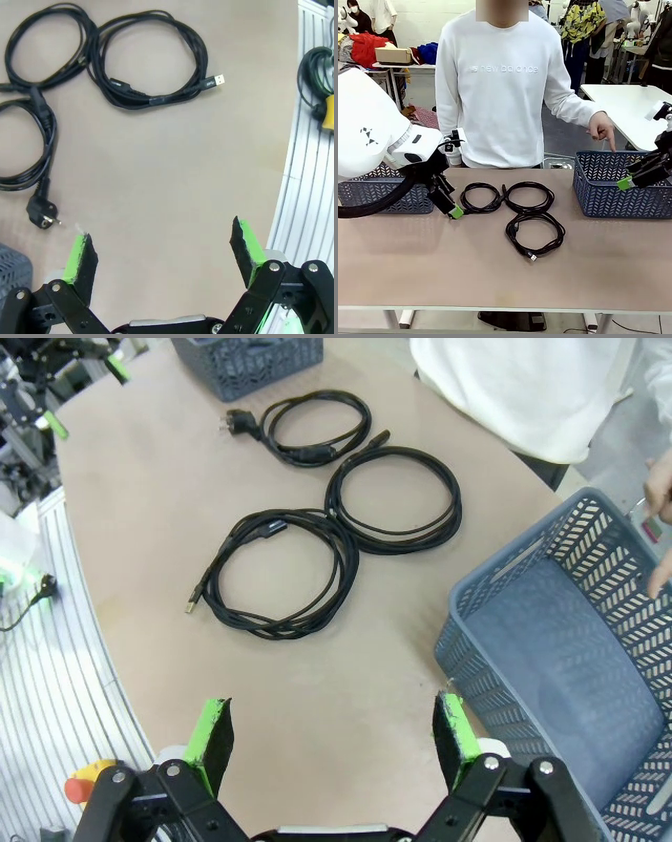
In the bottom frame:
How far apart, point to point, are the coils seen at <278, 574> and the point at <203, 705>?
Just about 0.167 m.
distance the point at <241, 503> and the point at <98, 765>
Straight line: 0.423 m.
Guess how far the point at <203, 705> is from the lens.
Somewhere near 0.376 m.
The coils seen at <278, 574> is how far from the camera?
Estimated at 0.427 m.
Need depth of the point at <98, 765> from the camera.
About 0.431 m.
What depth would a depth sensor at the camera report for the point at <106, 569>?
0.446 m.
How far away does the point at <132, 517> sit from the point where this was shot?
0.475 m, roughly.
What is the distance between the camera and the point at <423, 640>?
Around 0.390 m.
